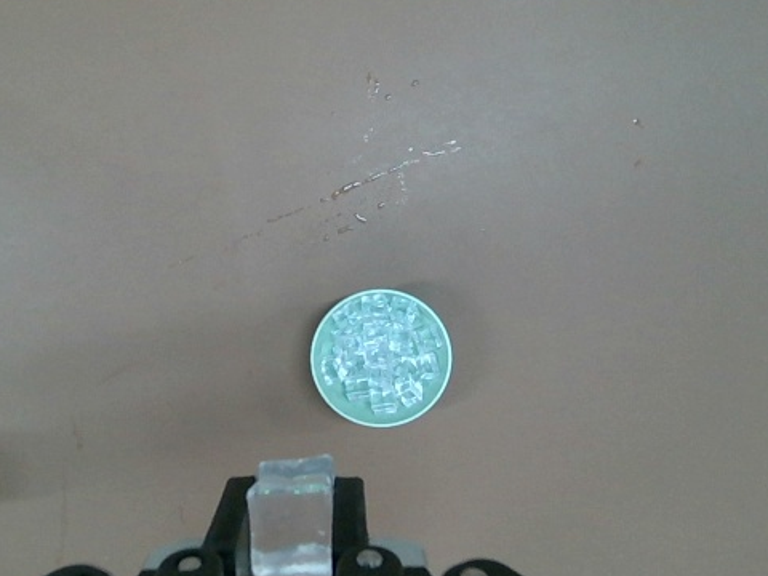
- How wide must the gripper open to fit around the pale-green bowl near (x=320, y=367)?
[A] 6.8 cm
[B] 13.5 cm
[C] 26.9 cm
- B
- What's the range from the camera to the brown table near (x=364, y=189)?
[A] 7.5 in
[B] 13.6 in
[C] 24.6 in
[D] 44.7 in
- C
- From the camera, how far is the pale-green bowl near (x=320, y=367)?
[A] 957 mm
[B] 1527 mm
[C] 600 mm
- C
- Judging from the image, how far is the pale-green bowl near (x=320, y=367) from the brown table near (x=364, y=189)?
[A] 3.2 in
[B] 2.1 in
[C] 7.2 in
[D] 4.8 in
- C
